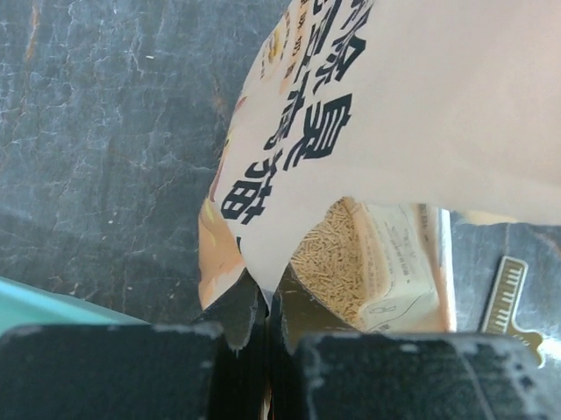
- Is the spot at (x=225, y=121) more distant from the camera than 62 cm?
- No
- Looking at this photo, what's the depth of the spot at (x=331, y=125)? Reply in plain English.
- The spot at (x=331, y=125) sits about 9.9 cm away.
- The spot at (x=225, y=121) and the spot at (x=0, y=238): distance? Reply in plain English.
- They're about 20.2 cm apart.
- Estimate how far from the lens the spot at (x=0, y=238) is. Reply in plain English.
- About 28.8 cm.
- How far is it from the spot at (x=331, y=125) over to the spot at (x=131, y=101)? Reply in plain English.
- Approximately 27.6 cm.
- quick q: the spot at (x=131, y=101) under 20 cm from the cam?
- No
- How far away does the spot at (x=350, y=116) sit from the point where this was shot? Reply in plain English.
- 9.4 cm or so.
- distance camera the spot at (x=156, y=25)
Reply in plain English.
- The depth is 34.2 cm.
